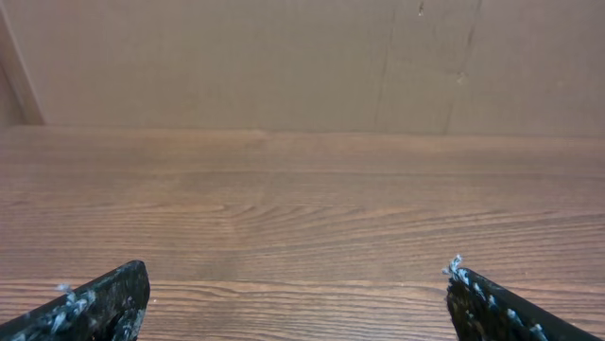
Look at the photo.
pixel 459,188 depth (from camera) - 45.2 cm
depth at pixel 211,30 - 53.4 cm
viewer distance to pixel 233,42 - 54.4 cm
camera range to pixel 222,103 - 59.7 cm
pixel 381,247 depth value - 34.3 cm
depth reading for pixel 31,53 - 55.4 cm
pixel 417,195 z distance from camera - 43.3 cm
